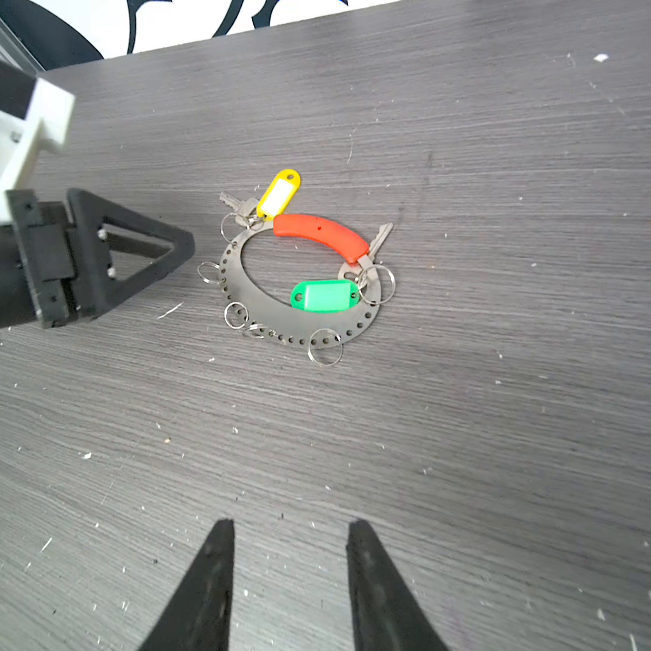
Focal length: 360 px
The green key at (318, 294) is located 18 cm from the end effector's fingertips.
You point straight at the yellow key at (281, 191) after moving 1 cm to the left and 5 cm up.
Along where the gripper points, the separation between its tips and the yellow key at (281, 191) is 26 cm.
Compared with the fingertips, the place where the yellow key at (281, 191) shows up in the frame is higher.
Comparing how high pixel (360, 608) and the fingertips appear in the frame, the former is lower.
